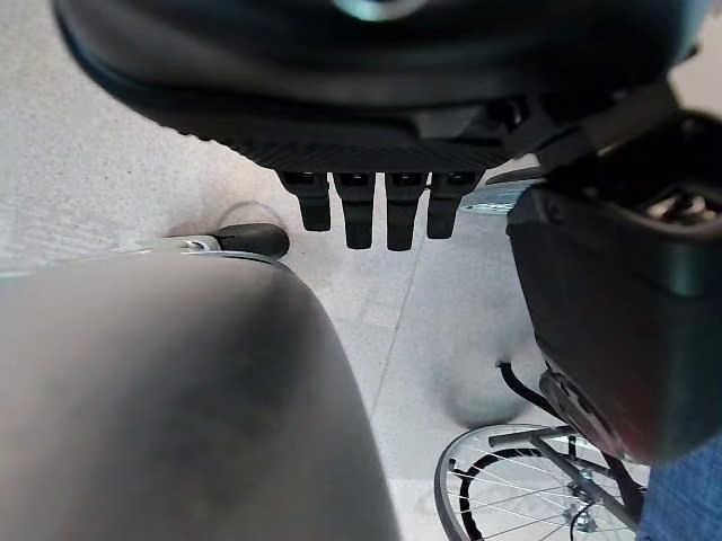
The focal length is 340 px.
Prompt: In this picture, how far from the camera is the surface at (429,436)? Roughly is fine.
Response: Approximately 70 centimetres

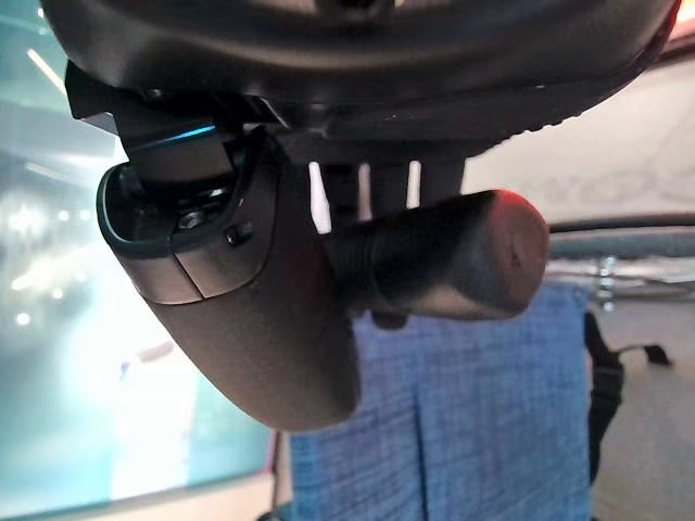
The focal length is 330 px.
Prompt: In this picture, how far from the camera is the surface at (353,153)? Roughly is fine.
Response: Approximately 9 centimetres

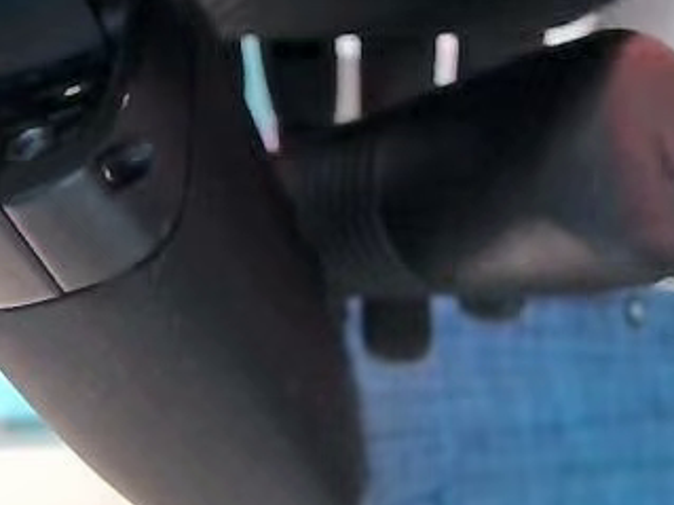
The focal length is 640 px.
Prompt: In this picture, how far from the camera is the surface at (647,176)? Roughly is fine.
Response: Approximately 9 centimetres

